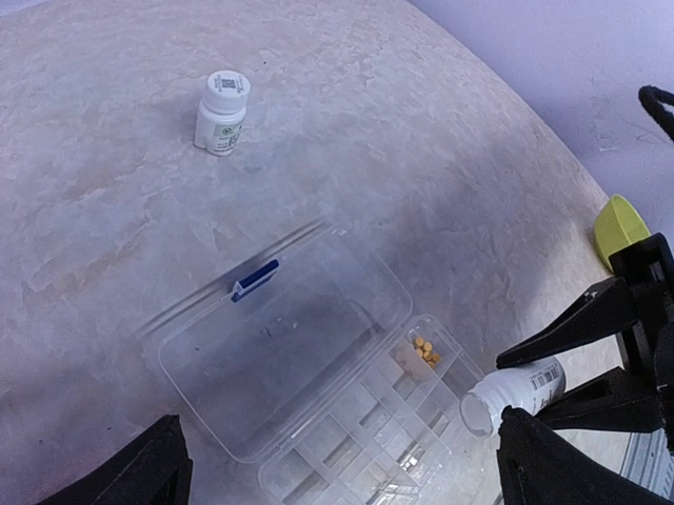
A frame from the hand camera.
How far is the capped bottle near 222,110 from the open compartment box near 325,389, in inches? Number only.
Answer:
6.3
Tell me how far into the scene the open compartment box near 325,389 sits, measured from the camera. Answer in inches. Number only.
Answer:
7.1
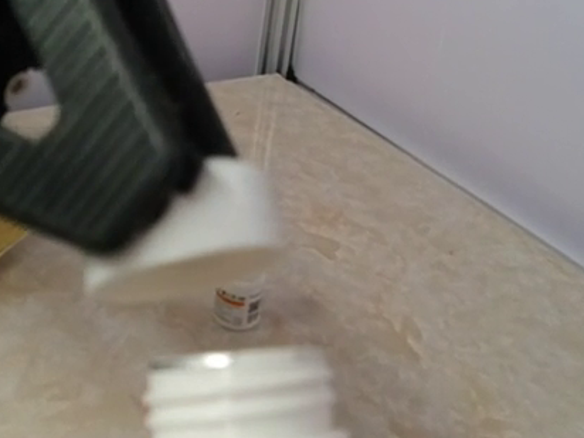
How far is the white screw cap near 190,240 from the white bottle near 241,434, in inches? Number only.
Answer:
0.9
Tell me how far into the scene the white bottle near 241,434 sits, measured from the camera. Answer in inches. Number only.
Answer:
3.0
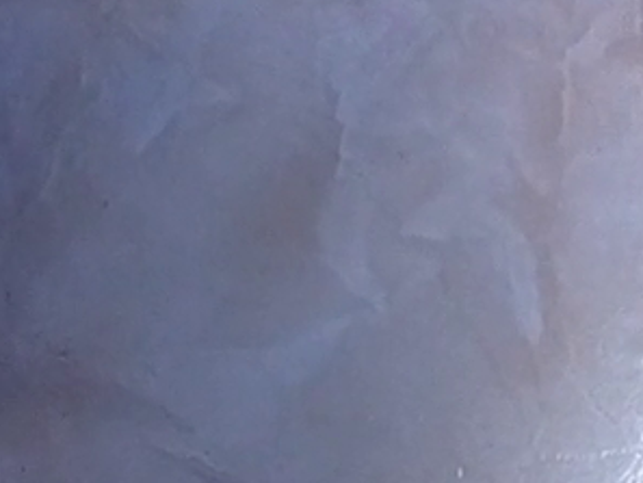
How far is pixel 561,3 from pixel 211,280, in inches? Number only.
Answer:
3.0
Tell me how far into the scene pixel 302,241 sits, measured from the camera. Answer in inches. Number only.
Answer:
4.5
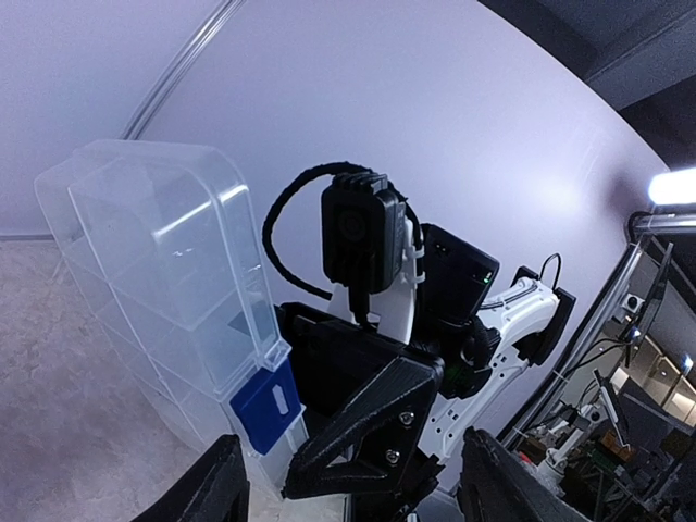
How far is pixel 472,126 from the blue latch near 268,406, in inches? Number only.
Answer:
28.5
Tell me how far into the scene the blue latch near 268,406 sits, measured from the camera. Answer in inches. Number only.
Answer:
3.5
